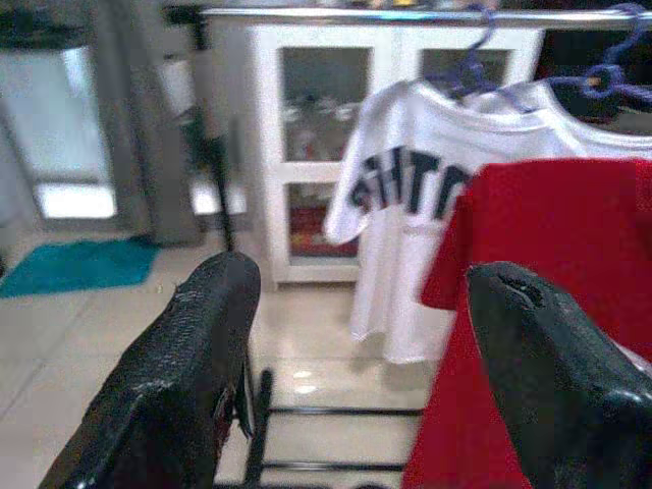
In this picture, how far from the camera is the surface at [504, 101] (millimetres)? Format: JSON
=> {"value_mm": 587}
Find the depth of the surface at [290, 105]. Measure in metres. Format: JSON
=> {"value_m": 1.099}
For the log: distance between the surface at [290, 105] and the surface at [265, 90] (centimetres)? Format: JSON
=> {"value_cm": 9.0}
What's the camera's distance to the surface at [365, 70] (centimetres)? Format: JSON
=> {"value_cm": 102.0}
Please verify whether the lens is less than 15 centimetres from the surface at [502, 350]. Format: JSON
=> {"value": true}
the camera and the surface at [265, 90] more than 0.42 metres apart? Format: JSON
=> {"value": true}
